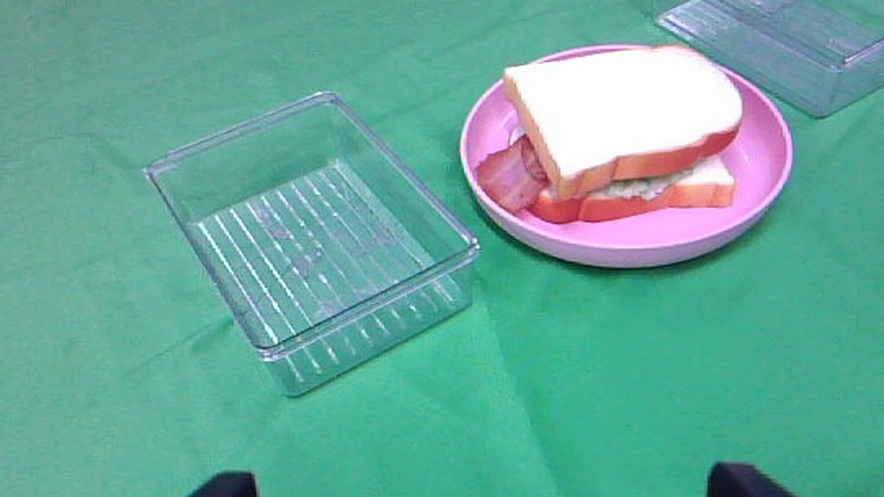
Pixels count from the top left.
Would it be a mistake to say the sandwich is smaller than the bent reddish-brown bacon strip?
yes
Would the claim that the bent reddish-brown bacon strip is larger than the sandwich be incorrect for the real objects?
yes
